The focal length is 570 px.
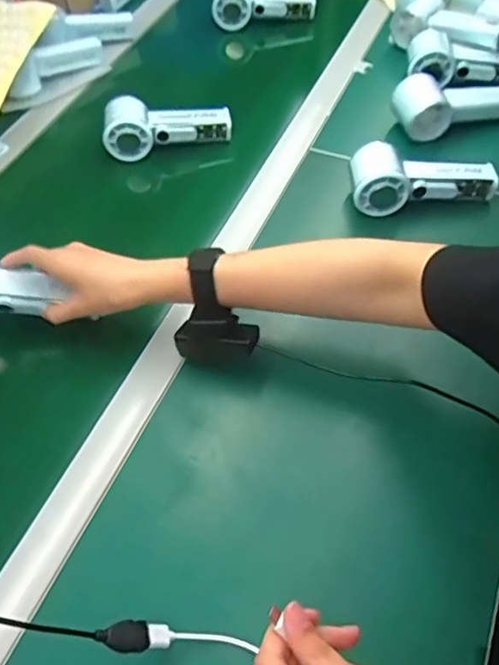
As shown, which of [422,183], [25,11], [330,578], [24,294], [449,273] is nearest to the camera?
[449,273]

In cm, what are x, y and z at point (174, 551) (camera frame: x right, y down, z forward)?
(-5.9, 17.0, 44.5)

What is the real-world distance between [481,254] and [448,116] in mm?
377

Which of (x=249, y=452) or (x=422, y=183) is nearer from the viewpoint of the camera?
(x=249, y=452)

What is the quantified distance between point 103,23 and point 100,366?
1.871 feet

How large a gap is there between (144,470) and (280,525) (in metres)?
0.119

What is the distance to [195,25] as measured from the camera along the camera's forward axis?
1.146 m

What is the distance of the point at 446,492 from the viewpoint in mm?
440

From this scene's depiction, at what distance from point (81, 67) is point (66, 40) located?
0.059 metres

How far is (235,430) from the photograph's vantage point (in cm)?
48.0

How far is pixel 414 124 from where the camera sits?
27.26 inches

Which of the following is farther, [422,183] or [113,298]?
[422,183]

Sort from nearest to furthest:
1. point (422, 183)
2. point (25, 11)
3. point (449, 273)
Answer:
point (449, 273), point (422, 183), point (25, 11)

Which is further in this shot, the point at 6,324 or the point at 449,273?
the point at 6,324

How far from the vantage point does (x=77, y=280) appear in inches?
19.77

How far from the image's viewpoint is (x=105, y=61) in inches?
33.45

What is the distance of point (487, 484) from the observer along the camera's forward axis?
43.8 centimetres

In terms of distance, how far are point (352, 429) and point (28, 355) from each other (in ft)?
1.127

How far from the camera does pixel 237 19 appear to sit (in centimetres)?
91.1

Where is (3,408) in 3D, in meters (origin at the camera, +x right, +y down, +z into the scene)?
(-0.255, 0.079, 0.593)

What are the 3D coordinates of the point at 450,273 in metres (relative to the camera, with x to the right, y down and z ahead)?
(0.133, -0.039, 0.382)

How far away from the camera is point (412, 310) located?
0.435 metres

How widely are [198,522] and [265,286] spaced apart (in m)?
0.195
